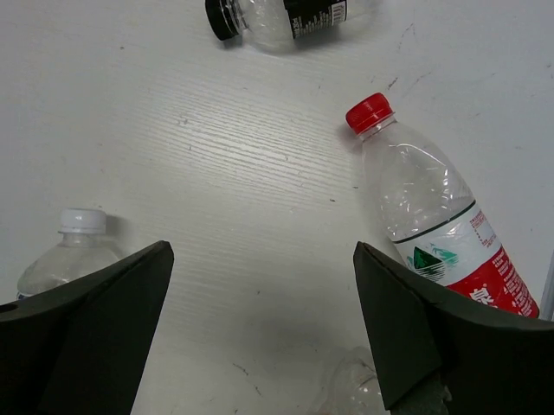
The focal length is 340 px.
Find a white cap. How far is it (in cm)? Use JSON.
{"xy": [83, 221], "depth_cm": 24.3}
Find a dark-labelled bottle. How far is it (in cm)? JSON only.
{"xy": [277, 15], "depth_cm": 24.6}
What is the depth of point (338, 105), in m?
0.28
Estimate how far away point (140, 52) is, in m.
0.29
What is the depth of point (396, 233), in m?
0.24
